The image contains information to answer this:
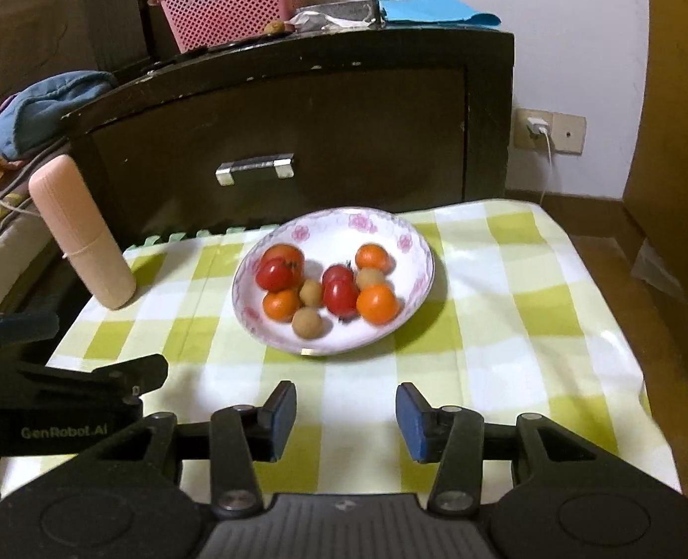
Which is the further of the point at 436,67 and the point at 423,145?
the point at 423,145

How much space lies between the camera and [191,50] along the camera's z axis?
1.569 ft

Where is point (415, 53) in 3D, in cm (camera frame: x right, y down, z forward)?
(6.6, -21.3, 29.4)

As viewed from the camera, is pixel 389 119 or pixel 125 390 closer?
pixel 125 390

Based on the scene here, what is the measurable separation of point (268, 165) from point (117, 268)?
0.207 m

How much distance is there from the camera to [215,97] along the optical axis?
0.343 meters

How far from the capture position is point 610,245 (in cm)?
76.6

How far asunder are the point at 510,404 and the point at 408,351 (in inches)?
3.67

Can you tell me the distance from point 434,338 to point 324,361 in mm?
93

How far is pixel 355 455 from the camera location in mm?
235

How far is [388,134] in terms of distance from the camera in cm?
35.8

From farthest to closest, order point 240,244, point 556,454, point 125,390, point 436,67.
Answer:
point 240,244
point 436,67
point 125,390
point 556,454

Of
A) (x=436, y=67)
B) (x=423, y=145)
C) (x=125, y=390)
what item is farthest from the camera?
(x=423, y=145)

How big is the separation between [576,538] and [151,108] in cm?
47.2

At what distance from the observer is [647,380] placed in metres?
0.489

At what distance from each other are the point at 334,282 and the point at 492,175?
215 millimetres

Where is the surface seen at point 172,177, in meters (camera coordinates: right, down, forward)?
(-0.213, -0.131, 0.415)

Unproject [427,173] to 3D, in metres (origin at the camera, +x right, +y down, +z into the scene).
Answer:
(0.090, -0.116, 0.382)

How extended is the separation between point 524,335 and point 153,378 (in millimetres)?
267

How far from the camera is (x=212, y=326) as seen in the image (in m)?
0.344

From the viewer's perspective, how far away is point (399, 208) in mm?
415

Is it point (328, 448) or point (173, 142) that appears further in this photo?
point (173, 142)

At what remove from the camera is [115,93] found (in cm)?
33.4
